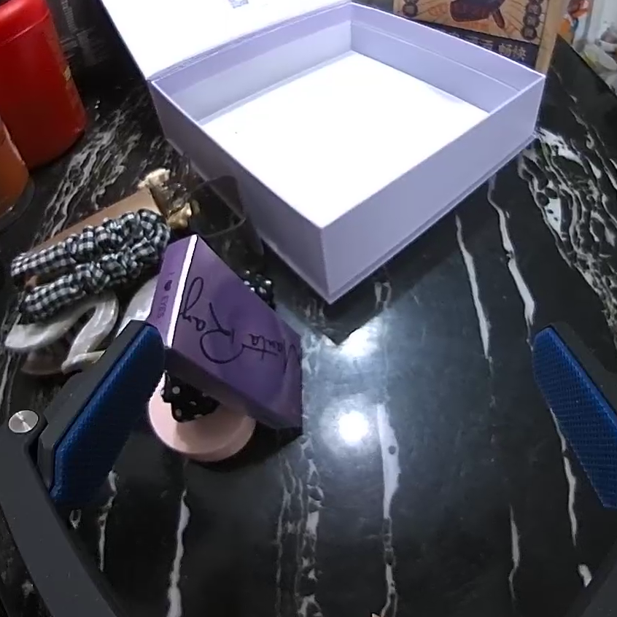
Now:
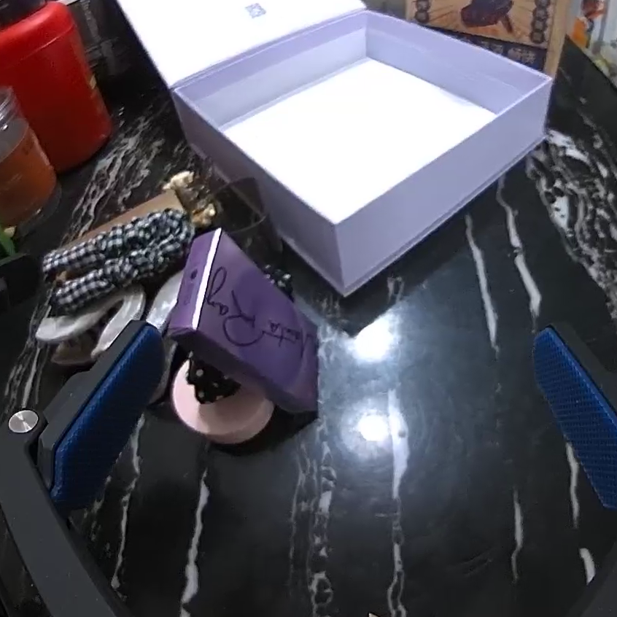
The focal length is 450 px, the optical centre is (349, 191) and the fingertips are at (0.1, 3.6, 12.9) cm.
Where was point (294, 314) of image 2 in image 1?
[276, 324]
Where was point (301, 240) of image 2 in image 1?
[283, 243]
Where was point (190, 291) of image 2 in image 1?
[165, 303]
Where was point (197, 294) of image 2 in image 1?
[172, 307]
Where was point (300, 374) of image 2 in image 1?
[283, 389]
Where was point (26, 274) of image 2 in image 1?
out of view
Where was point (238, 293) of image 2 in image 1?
[215, 305]
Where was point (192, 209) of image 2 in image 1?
[168, 209]
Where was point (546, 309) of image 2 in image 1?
[541, 317]
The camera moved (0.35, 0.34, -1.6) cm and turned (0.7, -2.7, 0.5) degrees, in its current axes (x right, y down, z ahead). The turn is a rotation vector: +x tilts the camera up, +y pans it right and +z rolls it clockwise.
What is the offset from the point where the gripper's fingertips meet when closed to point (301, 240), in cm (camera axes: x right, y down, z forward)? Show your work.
In image 1: (283, 243)
Lens distortion: small
Corrected for the turn = (283, 243) rotated by (-0.7, 2.7, -0.5) degrees = (305, 249)
Parallax in y = 249 - 240 = 9 px, too small to triangulate
Estimated depth ~ 27.7 cm
Right of the camera = (x - centre x) * depth / focal length = (301 - 349) * 27.7 / 450 = -3.0 cm
Down from the camera = (y - centre y) * depth / focal length = (240 - 191) * 27.7 / 450 = 3.0 cm
Offset = (right, down, depth) - fingertips = (-3.0, 3.0, 27.7) - (0.1, 3.6, 12.9) = (-3.1, -0.6, 14.8) cm
Between the fingers? no
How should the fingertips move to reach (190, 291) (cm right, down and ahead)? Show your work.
In image 1: (165, 303)
Lens distortion: too large to triangulate
Estimated depth ~ 16.3 cm
Right of the camera ~ -6.1 cm
Down from the camera ~ 3.8 cm
Offset = (right, down, depth) - fingertips = (-6.1, 3.8, 16.3) - (0.1, 3.6, 12.9) = (-6.2, 0.2, 3.4) cm
Between the fingers? no
